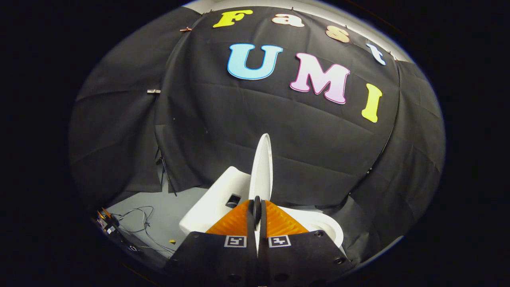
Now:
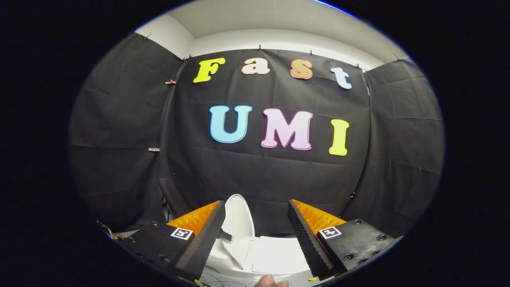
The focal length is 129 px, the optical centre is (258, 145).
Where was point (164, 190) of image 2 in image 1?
[160, 141]
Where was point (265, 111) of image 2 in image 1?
[298, 54]
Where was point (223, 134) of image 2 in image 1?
[244, 70]
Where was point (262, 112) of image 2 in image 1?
[294, 55]
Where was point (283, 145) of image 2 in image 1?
[316, 92]
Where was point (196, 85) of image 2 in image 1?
[215, 29]
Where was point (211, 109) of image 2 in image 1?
[232, 46]
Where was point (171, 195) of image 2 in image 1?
[168, 147]
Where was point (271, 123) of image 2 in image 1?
[304, 67]
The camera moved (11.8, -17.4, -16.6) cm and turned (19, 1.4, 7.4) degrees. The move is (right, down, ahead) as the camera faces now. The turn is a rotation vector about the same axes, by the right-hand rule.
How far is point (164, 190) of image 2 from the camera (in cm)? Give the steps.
Same point in image 1: (160, 141)
Lens distortion: too large to triangulate
Estimated depth ≈ 89.9 cm
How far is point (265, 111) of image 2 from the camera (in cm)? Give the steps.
Same point in image 1: (298, 54)
Lens distortion: too large to triangulate
Estimated depth ≈ 96.1 cm
